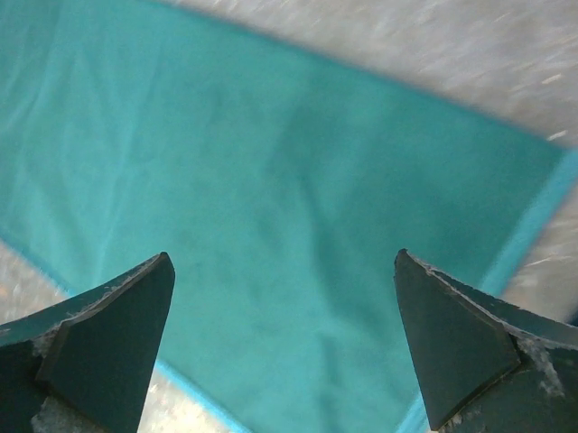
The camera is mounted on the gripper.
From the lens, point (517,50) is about 7.2 in away.
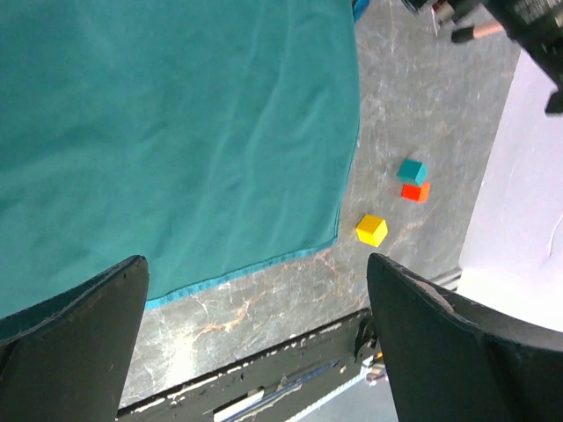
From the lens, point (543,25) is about 9.7 in away.
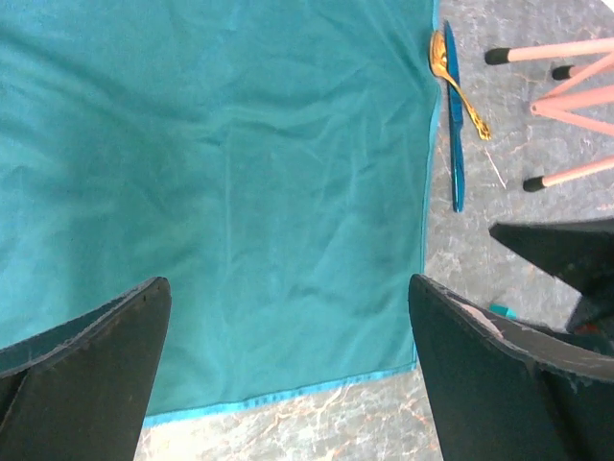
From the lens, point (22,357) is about 3.0 in away.
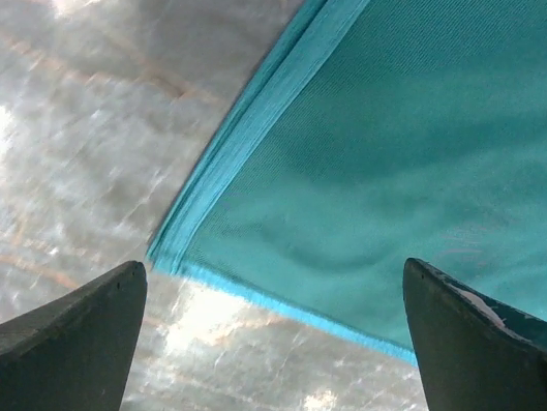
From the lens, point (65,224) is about 6.3 in away.
